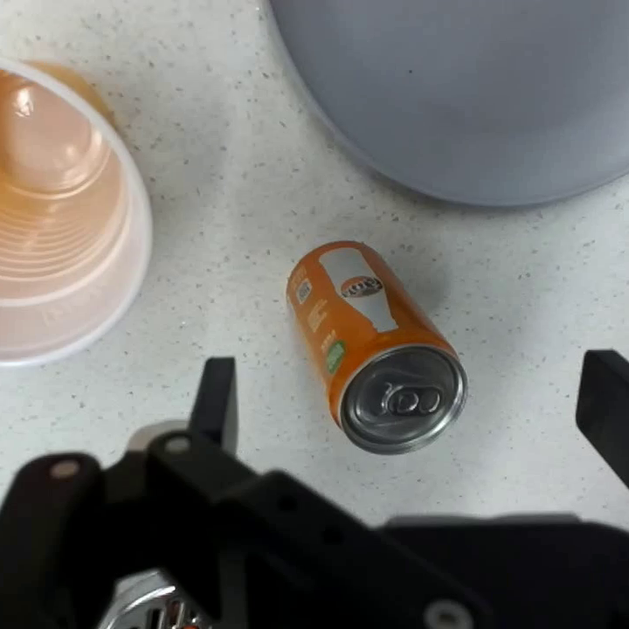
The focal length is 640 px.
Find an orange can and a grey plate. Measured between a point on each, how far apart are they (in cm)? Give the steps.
Orange can: pixel (370, 341), depth ≈ 24.8 cm
Grey plate: pixel (536, 96), depth ≈ 31.1 cm
Difference across the image ≈ 14.6 cm
Depth difference = 31.1 - 24.8 = 6.3 cm
Straight-line distance = sqrt(difference across the image^2 + depth difference^2) = sqrt(14.6^2 + 6.3^2) = 15.9 cm
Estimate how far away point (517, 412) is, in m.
0.415
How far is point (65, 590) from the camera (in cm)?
8.6
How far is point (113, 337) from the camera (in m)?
0.332
